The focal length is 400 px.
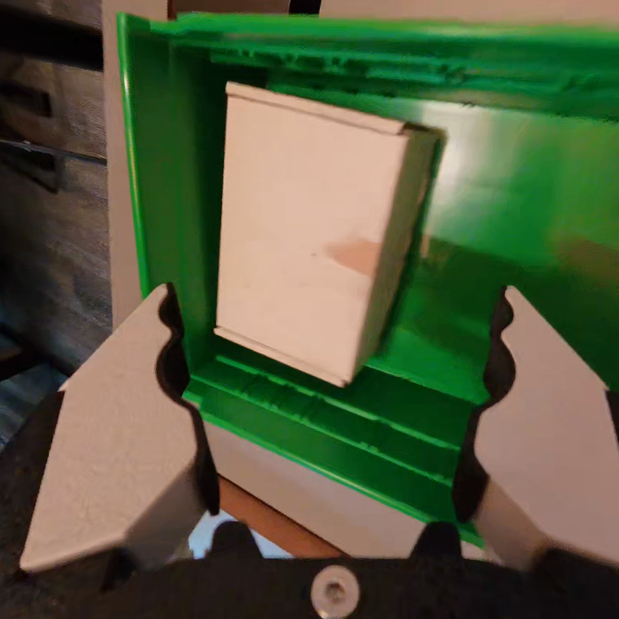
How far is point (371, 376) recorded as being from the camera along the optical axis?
0.292 meters

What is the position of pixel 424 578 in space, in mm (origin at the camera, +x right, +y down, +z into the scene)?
(15, 35, 49)

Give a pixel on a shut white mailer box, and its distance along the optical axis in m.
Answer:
(305, 227), 0.228 m

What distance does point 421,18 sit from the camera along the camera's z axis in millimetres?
215

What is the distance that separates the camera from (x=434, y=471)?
0.220m

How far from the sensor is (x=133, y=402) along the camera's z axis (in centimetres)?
8.5

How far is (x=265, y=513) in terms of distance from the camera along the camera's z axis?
42.3 centimetres

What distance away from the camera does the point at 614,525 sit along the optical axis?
2.23 inches

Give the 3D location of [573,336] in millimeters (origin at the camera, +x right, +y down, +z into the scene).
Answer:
(160, 17, 226)

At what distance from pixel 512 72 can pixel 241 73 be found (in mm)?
164

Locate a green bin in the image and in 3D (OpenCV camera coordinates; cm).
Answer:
[581,206], at (14.8, -5.4, 20.5)

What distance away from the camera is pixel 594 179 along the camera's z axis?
198 mm

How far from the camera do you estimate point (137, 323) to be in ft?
0.363

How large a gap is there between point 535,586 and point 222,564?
4.1 cm
